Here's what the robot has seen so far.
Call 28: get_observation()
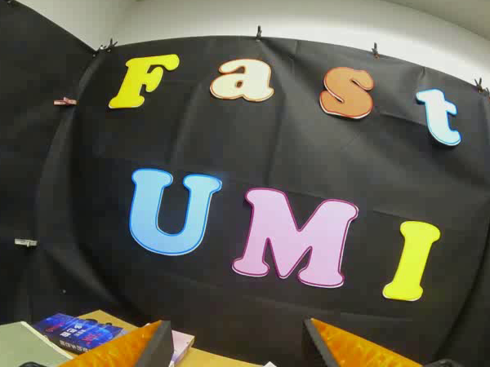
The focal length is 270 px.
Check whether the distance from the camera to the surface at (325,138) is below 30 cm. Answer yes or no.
no
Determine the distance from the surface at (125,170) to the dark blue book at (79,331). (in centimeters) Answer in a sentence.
The segment joining the surface at (125,170) and the dark blue book at (79,331) has a length of 67.6 cm.
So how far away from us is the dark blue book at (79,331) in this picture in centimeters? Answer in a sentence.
Looking through the camera, the dark blue book at (79,331) is about 53.3 cm away.
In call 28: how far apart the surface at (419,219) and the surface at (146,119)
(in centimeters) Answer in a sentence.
The straight-line distance between the surface at (419,219) and the surface at (146,119) is 107.9 cm.
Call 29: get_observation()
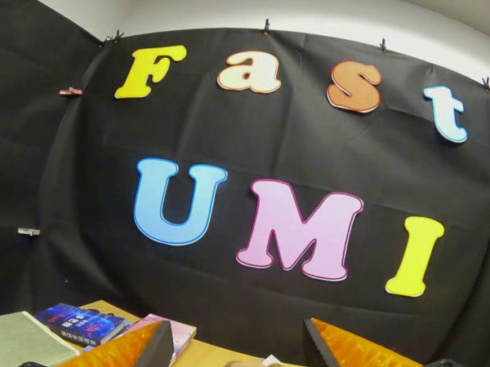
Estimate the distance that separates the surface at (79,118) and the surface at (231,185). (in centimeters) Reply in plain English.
Straight-line distance, the surface at (79,118) to the surface at (231,185): 86.9 cm.
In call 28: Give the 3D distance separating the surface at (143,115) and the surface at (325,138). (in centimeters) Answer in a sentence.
Measured point to point, the surface at (143,115) and the surface at (325,138) are 70.5 cm apart.
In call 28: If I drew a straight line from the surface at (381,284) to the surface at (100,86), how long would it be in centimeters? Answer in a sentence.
The straight-line distance between the surface at (381,284) and the surface at (100,86) is 153.4 cm.
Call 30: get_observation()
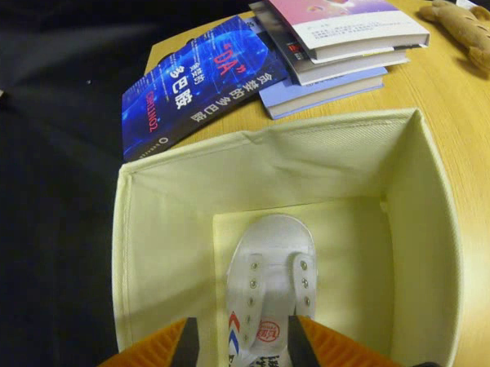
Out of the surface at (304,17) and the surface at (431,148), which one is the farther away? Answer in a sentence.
Looking at the surface at (304,17) and the surface at (431,148), the one further back is the surface at (304,17).
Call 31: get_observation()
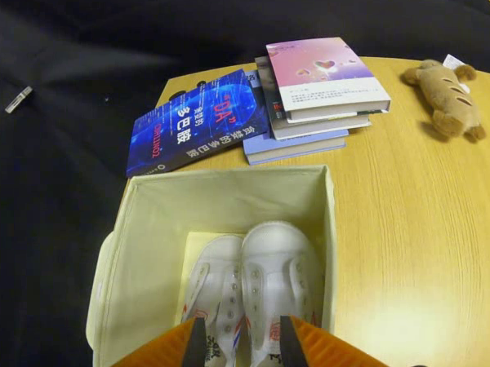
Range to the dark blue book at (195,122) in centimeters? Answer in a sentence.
The dark blue book at (195,122) appears at a camera distance of 43.8 cm.
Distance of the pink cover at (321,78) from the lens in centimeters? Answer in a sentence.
The camera is separated from the pink cover at (321,78) by 38.5 cm.
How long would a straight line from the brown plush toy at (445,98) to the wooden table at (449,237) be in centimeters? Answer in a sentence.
The distance of the brown plush toy at (445,98) from the wooden table at (449,237) is about 27.8 cm.
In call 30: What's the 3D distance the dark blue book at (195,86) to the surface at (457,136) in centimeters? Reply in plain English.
Straight-line distance, the dark blue book at (195,86) to the surface at (457,136): 34.0 cm.
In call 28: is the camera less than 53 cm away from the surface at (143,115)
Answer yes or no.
no
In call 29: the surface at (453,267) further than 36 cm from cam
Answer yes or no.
yes
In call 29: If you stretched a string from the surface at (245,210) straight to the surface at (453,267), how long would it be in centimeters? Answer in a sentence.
Going straight from the surface at (245,210) to the surface at (453,267) covers 76.8 cm.
